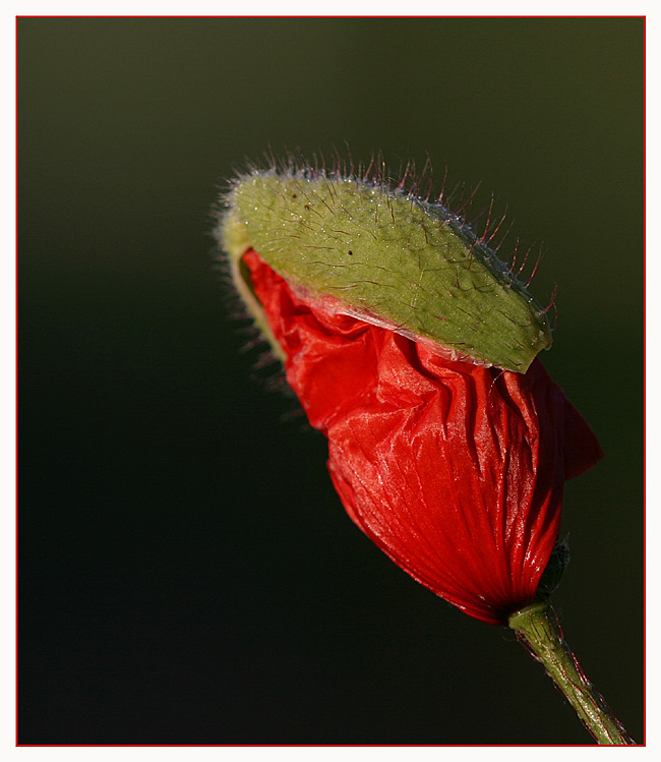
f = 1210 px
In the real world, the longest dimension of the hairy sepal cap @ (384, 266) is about 0.02 m.
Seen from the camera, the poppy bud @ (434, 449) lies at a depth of 0.07 m.
